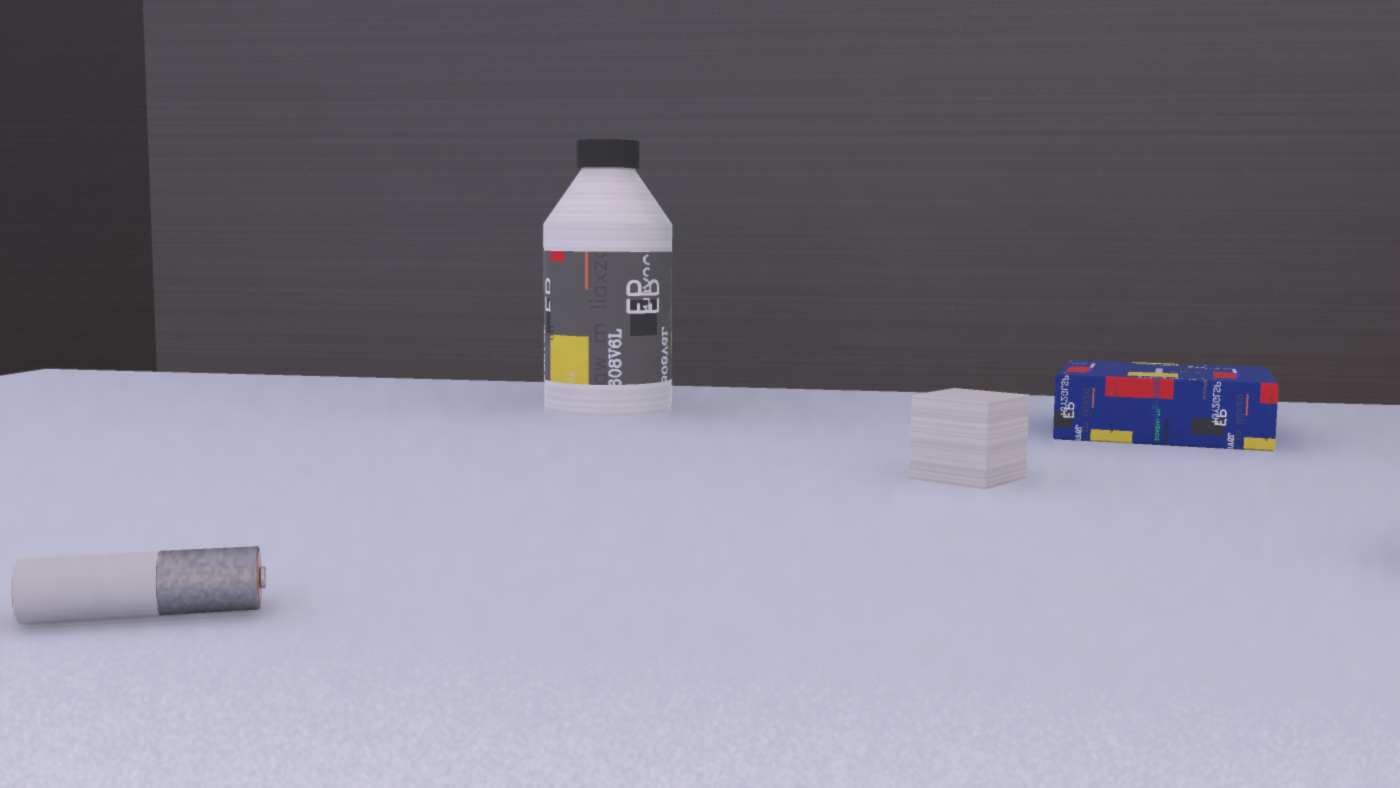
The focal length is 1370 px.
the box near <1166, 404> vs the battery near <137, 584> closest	The battery
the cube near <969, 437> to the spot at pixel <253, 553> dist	0.25 meters
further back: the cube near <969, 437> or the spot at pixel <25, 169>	The spot at pixel <25, 169>
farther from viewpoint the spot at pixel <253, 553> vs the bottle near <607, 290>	The bottle near <607, 290>
